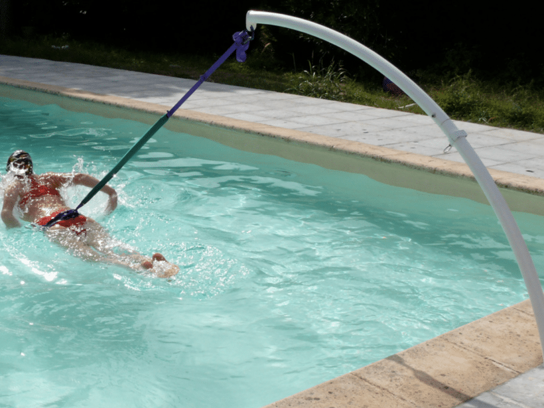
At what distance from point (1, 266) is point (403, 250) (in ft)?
10.4

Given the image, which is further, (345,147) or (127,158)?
(345,147)

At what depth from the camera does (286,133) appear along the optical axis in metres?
7.74

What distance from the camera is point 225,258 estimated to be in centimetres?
512

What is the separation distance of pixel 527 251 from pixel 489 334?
2.38 ft

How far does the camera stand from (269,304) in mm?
4438

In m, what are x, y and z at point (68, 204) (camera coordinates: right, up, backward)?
(-1.87, 0.00, -5.90)

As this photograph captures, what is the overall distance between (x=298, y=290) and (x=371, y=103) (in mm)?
6222

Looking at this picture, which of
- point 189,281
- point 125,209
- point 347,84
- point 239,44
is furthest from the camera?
point 347,84

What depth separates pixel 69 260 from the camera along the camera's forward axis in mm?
4843

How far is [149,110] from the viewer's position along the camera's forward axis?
896 centimetres

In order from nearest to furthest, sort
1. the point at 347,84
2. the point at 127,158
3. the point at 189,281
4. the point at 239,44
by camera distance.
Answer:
the point at 239,44
the point at 127,158
the point at 189,281
the point at 347,84

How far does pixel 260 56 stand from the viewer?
14860 mm

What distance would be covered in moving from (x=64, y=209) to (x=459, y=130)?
3.39 m

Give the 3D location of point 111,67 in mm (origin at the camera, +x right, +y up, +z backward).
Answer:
(-3399, 2888, -13606)

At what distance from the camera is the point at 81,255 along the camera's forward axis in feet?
15.6

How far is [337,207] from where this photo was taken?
6222 mm

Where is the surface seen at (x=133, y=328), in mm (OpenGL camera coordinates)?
(-881, -786, -4091)

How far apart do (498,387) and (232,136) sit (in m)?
5.76

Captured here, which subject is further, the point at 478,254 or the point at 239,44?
the point at 478,254

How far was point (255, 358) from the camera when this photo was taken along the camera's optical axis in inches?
151

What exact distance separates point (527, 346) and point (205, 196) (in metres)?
3.89

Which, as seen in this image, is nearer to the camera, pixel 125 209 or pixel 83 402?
pixel 83 402
